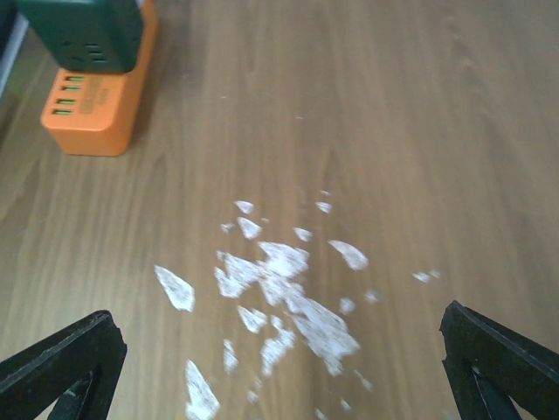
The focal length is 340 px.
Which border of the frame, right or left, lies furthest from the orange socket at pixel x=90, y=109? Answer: Right
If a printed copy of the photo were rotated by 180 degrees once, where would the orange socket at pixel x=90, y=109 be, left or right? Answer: Right
